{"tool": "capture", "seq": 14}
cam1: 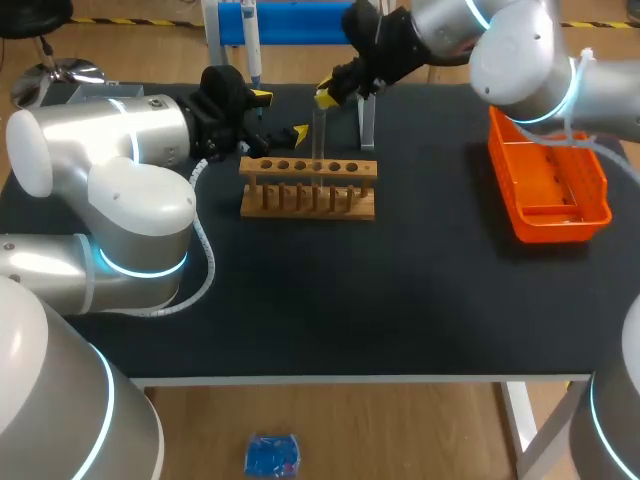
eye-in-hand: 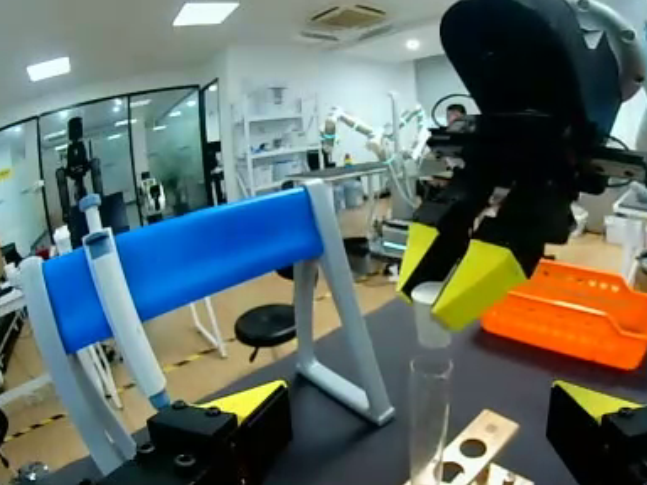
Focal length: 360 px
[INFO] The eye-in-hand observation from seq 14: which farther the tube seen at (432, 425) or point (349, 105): point (349, 105)
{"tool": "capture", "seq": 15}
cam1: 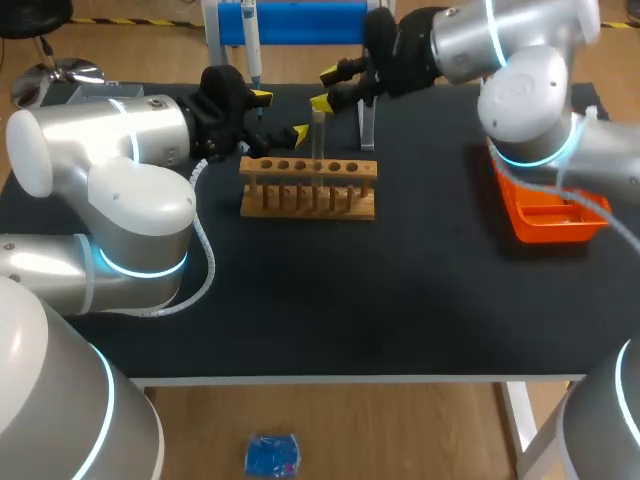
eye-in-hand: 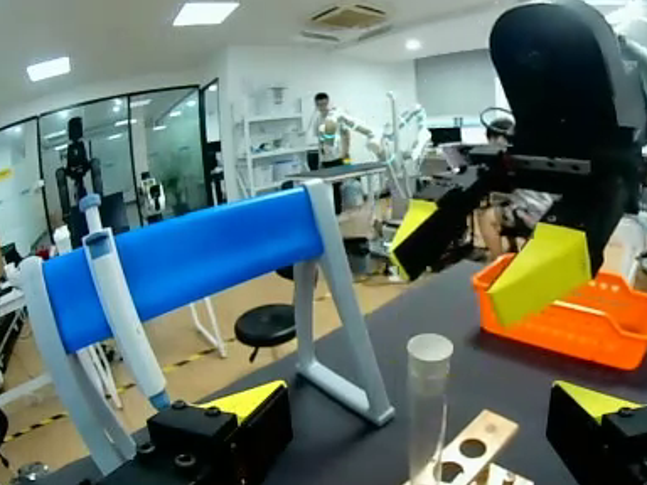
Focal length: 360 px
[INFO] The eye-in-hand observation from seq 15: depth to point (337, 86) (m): 5.33
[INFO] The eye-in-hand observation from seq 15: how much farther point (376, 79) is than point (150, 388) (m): 5.52
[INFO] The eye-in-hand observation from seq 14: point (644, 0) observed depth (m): 0.13
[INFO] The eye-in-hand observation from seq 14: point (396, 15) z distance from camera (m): 3.71
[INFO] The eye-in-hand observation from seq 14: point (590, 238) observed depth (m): 2.86
